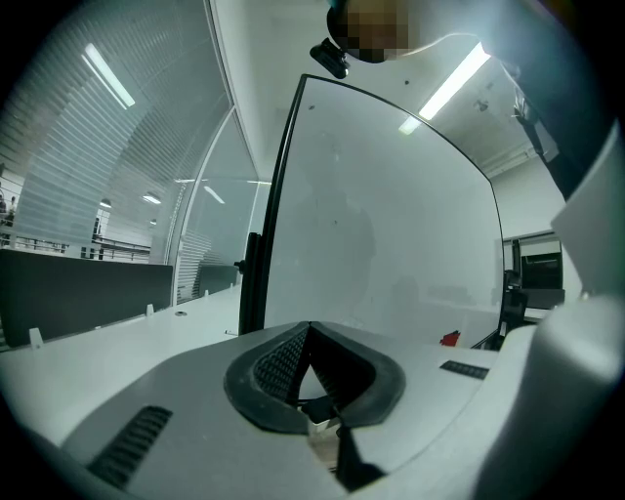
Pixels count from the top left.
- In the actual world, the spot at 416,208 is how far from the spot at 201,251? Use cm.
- 111.1 centimetres or so.
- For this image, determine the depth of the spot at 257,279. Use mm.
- It's 186 millimetres away.
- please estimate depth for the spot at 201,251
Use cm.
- 83.2 centimetres.
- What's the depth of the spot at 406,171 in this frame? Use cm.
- I'd say 28.3 centimetres.
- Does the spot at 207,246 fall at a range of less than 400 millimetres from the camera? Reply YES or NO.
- NO
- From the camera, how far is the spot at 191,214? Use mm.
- Depth: 696 millimetres.
